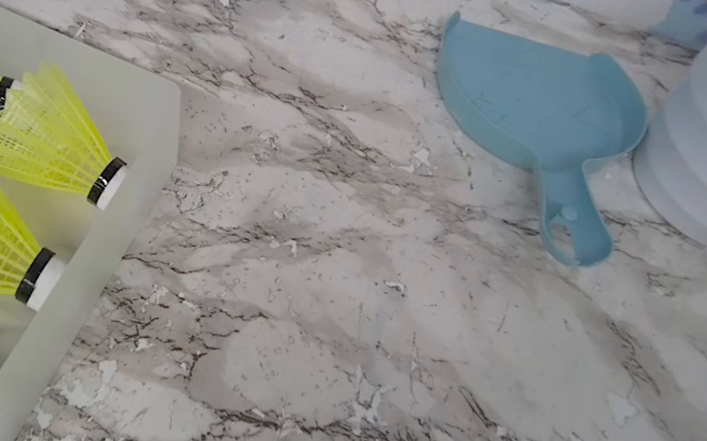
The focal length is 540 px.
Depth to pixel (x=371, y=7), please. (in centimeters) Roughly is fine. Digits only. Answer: 42
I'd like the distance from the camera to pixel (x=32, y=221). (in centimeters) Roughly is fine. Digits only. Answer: 25
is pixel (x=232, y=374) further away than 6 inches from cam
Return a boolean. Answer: true
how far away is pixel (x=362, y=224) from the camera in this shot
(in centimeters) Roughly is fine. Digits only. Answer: 32
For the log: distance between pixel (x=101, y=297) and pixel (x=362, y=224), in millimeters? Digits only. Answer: 151
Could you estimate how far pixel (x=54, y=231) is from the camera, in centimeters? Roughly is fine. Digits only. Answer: 26
